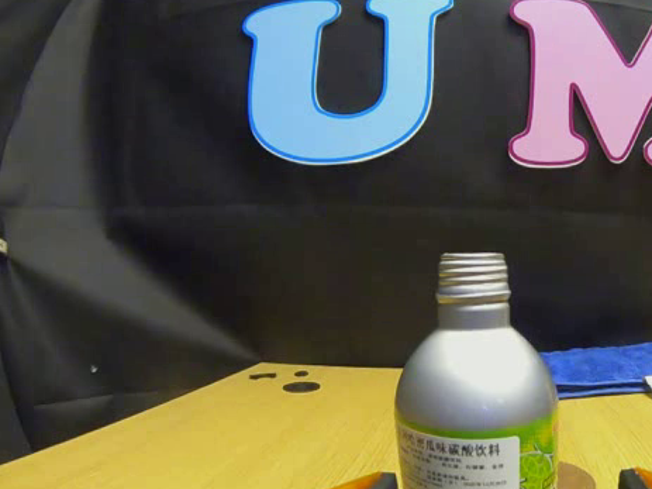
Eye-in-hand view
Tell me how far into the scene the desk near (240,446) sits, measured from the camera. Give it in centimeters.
41.9cm
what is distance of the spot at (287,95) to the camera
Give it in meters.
0.619m
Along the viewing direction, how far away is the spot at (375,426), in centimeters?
45.3cm
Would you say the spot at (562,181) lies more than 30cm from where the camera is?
yes
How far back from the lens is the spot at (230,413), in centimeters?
52.5cm
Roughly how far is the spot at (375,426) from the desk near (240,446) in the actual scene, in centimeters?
15.0cm
